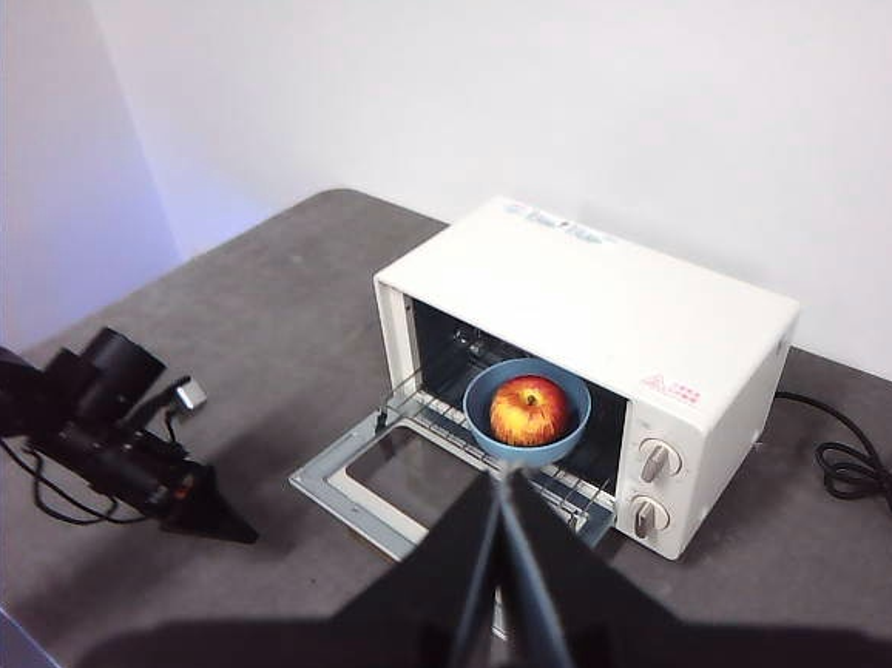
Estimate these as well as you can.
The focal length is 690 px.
Is the measured width of the apple above 7 inches?
No
What displacement of the blue bowl at column 482, row 389, in camera-frame left/right, up/down and forward/back, would make it coincide with the apple at column 530, row 409? Report lengths in inches. Use signs: + is right and up and forward.
[1.8, -0.6, -1.7]
